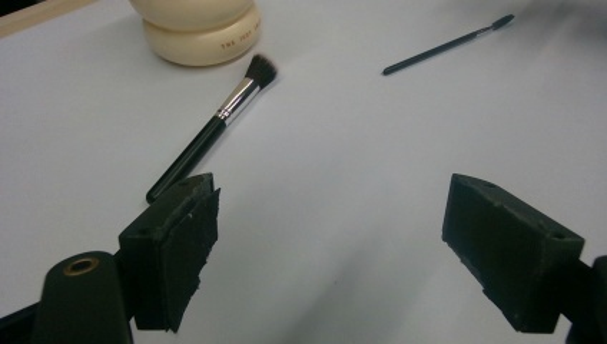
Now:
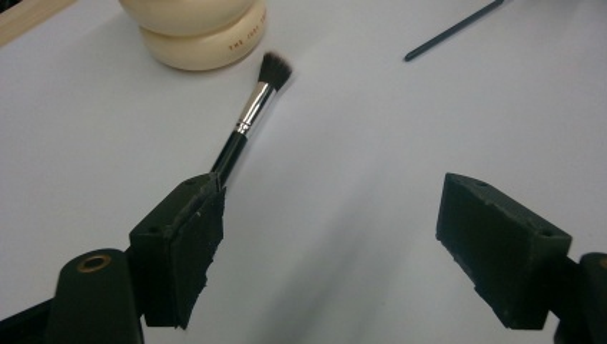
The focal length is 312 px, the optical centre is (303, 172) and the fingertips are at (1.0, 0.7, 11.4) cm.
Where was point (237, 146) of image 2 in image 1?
[215, 130]
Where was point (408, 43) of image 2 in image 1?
[388, 60]
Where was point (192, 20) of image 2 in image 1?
[190, 15]
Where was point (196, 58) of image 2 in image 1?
[191, 52]
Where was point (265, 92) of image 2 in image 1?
[249, 87]
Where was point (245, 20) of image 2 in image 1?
[239, 24]
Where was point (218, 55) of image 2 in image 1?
[211, 52]
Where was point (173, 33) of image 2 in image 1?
[172, 27]
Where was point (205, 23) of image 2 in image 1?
[201, 19]
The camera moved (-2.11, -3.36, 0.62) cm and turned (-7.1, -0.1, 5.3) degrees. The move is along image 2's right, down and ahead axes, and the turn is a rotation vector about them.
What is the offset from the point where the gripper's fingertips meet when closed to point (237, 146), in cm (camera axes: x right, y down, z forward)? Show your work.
In image 1: (215, 130)
Lens distortion: small
Corrected for the turn = (215, 130) rotated by (7.1, 0.1, -5.3) degrees = (208, 98)
Disparity in y = 98 - 146 = -48 px
Pixels from centre = 98 - 172 = -74 px
Depth = (focal length · move down - pixels from centre · move ahead) / disparity = (312 · (-3.36) - (-74) · 0.62) / (-48) = (-1048.32 - (-45.88)) / (-48) = -1002.44 / (-48) = 20.9 cm
Right of the camera = (x - centre x) · depth / focal length = (237 - 303) · 20.9 / 312 = -4.4 cm
Down from the camera = (y - centre y) · depth / focal length = (146 - 172) · 20.9 / 312 = -1.7 cm
From the fingertips = (right, down, depth) - fingertips = (-4.4, -1.7, 20.9) - (1.0, 0.7, 11.4) = (-5.4, -2.4, 9.5) cm
Between the fingers? no
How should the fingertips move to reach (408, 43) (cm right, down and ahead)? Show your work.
In image 1: (388, 60)
Lens distortion: small
Corrected for the turn = (388, 60) rotated by (7.1, 0.1, -5.3) degrees = (380, 6)
Disparity in y = 6 - 43 = -37 px
Pixels from centre = 6 - 172 = -166 px
Depth = (focal length · move down - pixels from centre · move ahead) / disparity = (312 · (-3.36) - (-166) · 0.62) / (-37) = (-1048.32 - (-102.92)) / (-37) = -945.4 / (-37) = 25.6 cm
Right of the camera = (x - centre x) · depth / focal length = (408 - 303) · 25.6 / 312 = 8.6 cm
Down from the camera = (y - centre y) · depth / focal length = (43 - 172) · 25.6 / 312 = -10.6 cm
From the fingertips = (right, down, depth) - fingertips = (8.6, -10.6, 25.6) - (1.0, 0.7, 11.4) = (7.6, -11.3, 14.2) cm
Between the fingers? no
